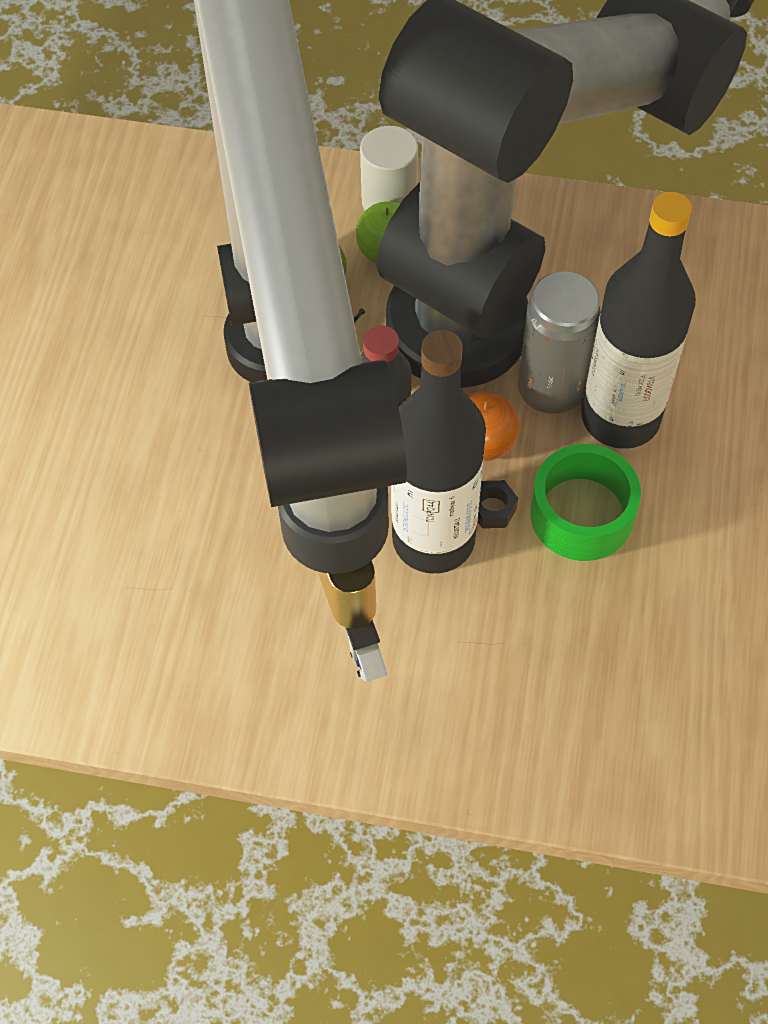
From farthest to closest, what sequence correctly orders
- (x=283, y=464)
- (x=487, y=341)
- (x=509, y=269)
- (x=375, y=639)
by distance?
(x=487, y=341) > (x=509, y=269) > (x=375, y=639) > (x=283, y=464)

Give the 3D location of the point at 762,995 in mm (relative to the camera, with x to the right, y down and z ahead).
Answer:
(444, 567, 1757)

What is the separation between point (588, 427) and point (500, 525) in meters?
0.134

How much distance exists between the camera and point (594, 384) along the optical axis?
53.10 inches

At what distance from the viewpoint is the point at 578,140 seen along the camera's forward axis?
7.820 feet

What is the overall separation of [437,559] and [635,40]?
48.2cm

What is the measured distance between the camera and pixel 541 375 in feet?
4.480

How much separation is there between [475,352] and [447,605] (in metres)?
0.251

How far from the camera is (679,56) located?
1.342m

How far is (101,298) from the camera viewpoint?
149.1 cm

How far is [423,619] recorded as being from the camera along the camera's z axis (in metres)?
1.322

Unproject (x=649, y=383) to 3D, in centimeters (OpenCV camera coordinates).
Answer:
(23.2, -11.2, 130.6)

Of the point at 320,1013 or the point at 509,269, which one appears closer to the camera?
the point at 509,269

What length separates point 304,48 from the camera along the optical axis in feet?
8.150

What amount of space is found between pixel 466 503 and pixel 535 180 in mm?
468

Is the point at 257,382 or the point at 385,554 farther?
the point at 385,554

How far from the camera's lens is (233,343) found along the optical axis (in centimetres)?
142.1
